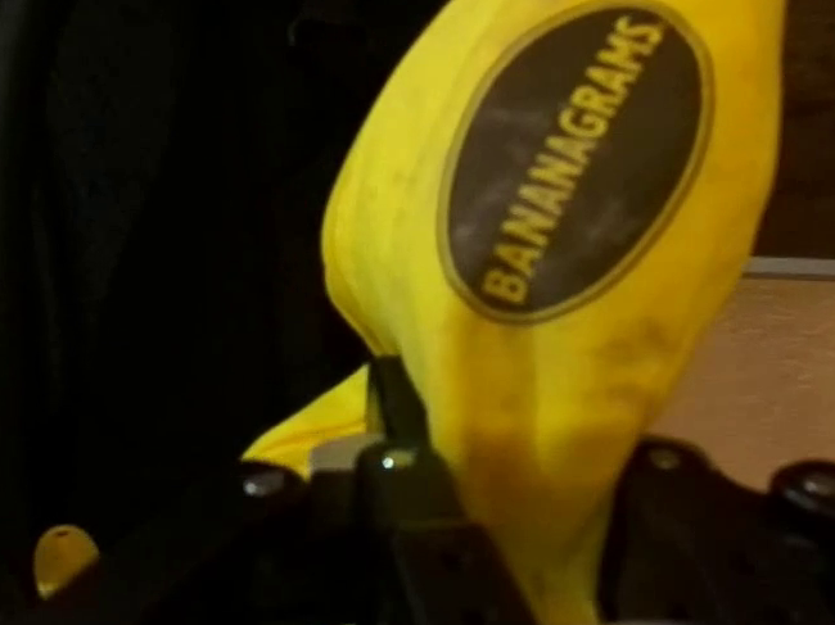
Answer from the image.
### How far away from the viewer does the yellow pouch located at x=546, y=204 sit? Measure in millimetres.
119 millimetres

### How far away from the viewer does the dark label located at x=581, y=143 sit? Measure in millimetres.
117 millimetres

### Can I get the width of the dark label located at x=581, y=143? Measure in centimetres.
2.8 centimetres

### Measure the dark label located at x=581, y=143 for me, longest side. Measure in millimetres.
43 millimetres

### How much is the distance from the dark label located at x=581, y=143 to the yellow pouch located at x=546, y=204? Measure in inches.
0.3 inches

